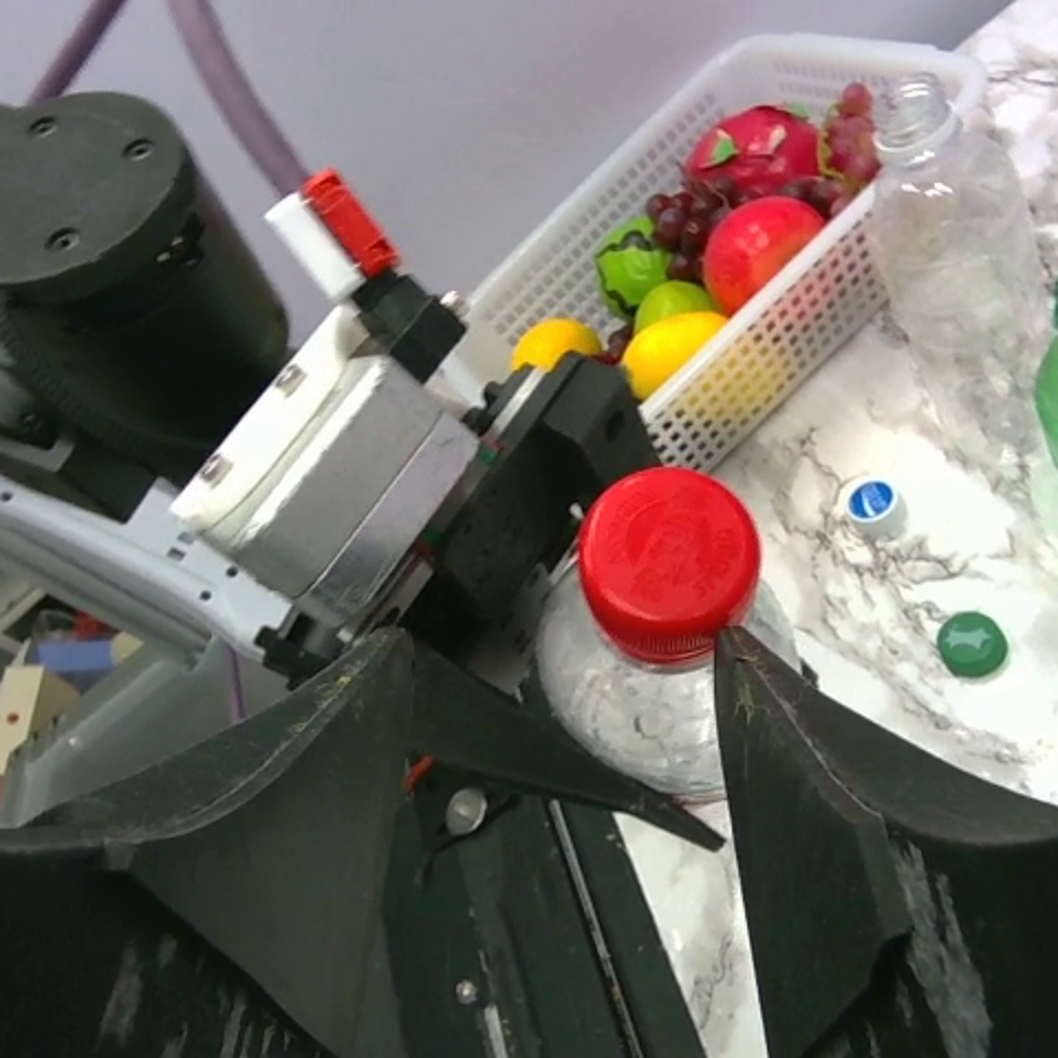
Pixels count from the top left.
Which direction, as seen by the camera, would carry the red cap near (671, 549) toward the green cap near (970, 638) rather than away from it: left or right?
1. right 2. left
-> 1
If this photo were mirrored left-to-right, would the green cap near (970, 638) appear on the right or left of the red cap near (671, 549)?
1. left 2. right
-> 1
